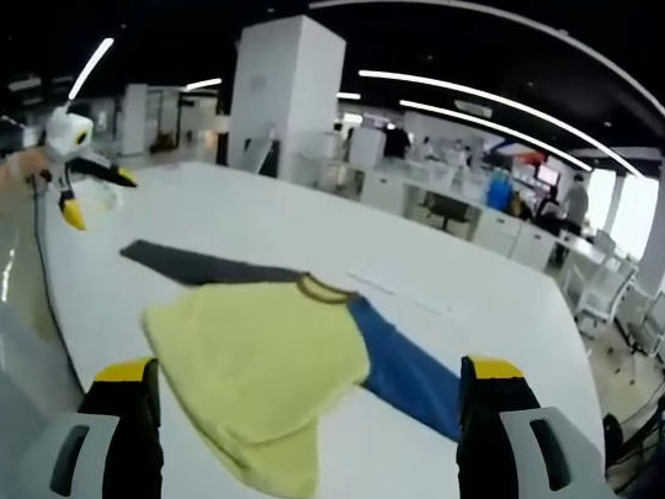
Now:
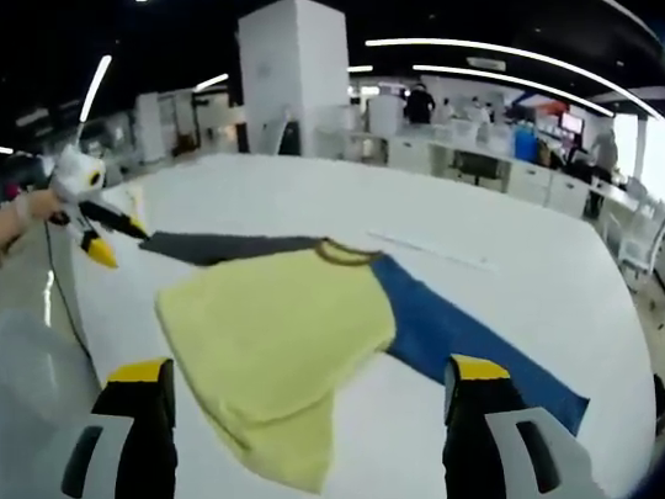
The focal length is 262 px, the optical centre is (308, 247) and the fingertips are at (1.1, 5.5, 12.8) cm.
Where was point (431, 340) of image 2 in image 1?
[402, 379]
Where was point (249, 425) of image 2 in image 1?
[245, 446]
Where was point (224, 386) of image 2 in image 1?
[218, 408]
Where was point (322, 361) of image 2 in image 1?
[305, 391]
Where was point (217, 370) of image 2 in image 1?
[209, 392]
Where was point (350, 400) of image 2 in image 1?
[332, 427]
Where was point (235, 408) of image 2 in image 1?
[231, 430]
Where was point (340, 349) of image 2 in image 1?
[321, 381]
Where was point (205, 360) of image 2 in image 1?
[196, 381]
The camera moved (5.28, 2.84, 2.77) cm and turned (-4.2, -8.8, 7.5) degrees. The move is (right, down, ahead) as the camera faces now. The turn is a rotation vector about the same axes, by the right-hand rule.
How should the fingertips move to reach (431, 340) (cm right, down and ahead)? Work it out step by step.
Same point in image 1: (402, 379)
Lens distortion: large, but it mostly cancels out here
Without the rotation = (402, 379) rotated by (4.2, 8.8, -7.5) degrees = (463, 348)
Disparity in x = 463 - 431 = 32 px
Pixels from centre = 463 - 308 = 155 px
Depth = (focal length × move right - pixels from centre × move ahead) / disparity = (262 × 5.28 - 155 × 2.77) / 32 = (1383.36 - 429.35) / 32 = 954.01 / 32 = 29.8 cm
Right of the camera ≈ 16.0 cm
Down from the camera ≈ 12.0 cm
From the fingertips = (right, down, depth) - fingertips = (16.0, 12.0, 29.8) - (1.1, 5.5, 12.8) = (14.9, 6.5, 17.0) cm
Between the fingers? no
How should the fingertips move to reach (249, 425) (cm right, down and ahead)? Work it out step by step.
Same point in image 1: (245, 446)
Lens distortion: large, but it mostly cancels out here
Without the rotation = (245, 446) rotated by (4.2, 8.8, -7.5) degrees = (312, 418)
Disparity in x = 312 - 249 = 63 px
Pixels from centre = 312 - 308 = 4 px
Depth = (focal length × move right - pixels from centre × move ahead) / disparity = (262 × 5.28 - 4 × 2.77) / 63 = (1383.36 - 11.08) / 63 = 1372.28 / 63 = 21.8 cm
Right of the camera ≈ -6.0 cm
Down from the camera ≈ 18.2 cm
From the fingertips = (right, down, depth) - fingertips = (-6.0, 18.2, 21.8) - (1.1, 5.5, 12.8) = (-7.1, 12.7, 9.0) cm
Between the fingers? no
